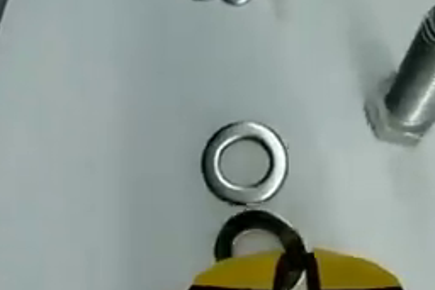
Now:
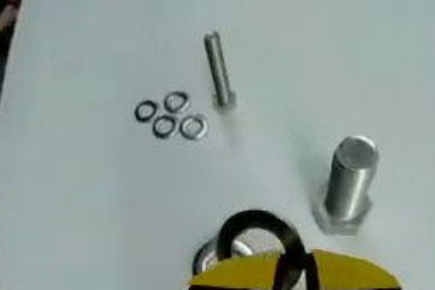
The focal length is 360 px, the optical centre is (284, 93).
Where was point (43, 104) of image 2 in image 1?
out of view
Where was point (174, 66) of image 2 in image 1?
out of view
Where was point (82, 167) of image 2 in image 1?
[98, 24]
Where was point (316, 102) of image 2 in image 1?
out of view
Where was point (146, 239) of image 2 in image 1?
[155, 112]
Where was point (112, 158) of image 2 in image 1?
[135, 16]
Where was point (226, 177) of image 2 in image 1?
[267, 51]
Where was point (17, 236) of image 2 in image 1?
[9, 99]
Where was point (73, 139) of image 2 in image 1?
out of view
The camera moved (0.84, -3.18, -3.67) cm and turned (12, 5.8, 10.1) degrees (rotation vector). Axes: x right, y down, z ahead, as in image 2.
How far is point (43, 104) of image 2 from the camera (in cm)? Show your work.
Match in image 1: out of view, so can't triangulate
Estimated depth ≈ 25.6 cm
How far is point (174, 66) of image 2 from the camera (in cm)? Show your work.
Match in image 1: out of view, so can't triangulate
Estimated depth ≈ 27.7 cm
